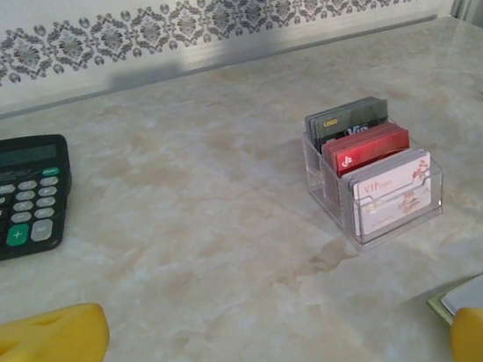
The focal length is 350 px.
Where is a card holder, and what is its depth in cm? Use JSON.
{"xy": [370, 219], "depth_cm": 31.4}
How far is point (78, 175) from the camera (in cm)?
40.9
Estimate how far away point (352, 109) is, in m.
0.349
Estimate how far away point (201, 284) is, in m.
0.302
